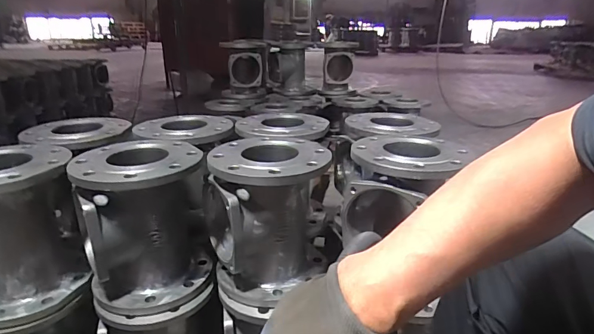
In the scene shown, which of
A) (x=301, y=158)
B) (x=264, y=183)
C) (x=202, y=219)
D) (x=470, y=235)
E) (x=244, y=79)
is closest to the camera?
(x=470, y=235)

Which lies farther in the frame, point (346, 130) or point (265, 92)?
point (265, 92)

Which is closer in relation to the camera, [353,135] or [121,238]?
[121,238]

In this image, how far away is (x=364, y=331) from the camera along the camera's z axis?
290 mm

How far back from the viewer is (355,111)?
182.9 cm

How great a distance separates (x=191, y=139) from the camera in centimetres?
81.1

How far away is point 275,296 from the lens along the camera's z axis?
27.66 inches

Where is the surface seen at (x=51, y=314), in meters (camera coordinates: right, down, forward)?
(-0.422, 0.253, 0.683)

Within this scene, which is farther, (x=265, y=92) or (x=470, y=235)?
(x=265, y=92)

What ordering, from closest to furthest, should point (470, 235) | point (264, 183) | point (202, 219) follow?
1. point (470, 235)
2. point (264, 183)
3. point (202, 219)

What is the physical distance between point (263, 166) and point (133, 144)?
0.288m

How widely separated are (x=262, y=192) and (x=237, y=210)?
5.6 centimetres

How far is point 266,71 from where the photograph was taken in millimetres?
2041

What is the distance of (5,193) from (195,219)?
0.355 meters

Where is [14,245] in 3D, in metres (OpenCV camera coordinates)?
(-0.458, 0.127, 0.643)

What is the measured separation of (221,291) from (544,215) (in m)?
0.579

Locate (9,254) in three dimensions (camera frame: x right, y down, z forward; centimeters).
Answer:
(-46.4, 14.1, 64.0)

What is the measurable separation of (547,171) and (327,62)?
1.809 meters

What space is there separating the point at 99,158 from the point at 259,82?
144.6 centimetres

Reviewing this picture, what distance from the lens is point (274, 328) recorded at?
12.74 inches

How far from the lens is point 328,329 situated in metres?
0.299

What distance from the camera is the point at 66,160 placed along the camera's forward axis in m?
0.677

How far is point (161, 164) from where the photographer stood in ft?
2.127
